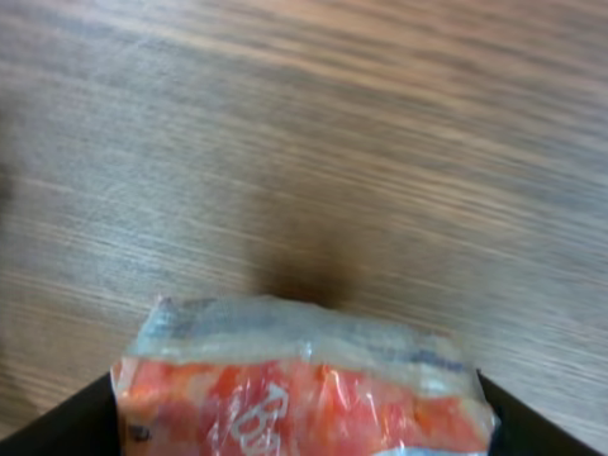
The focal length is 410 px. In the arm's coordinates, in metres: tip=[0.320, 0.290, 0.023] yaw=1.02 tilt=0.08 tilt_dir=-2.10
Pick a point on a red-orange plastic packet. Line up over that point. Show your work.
Red-orange plastic packet: pixel (256, 375)
Going straight down, the gripper lands at: (305, 295)
Gap right in the picture ≈ -0.004 m
Gap up in the picture ≈ 0.021 m (as if seen from straight overhead; perspective puts the point's pixel below the landing spot)
Picture right, in the arm's axes = (cos(yaw), sin(yaw)) = (cos(1.02), sin(1.02)) = (0.523, 0.852)
Picture up, in the arm's axes = (-sin(yaw), cos(yaw)) = (-0.852, 0.523)
Move = gap right * picture right + gap up * picture up = -0.004 * (0.523, 0.852) + 0.021 * (-0.852, 0.523) = (-0.020, 0.008) m
Goal = tip + move = (0.320, 0.290) + (-0.020, 0.008) = (0.300, 0.298) m
Length of the move = sqrt((-0.020)^2 + 0.008^2) = 0.022 m
Lined up before the move (within 0.02 m)? 0.022 >= 0.02, so no
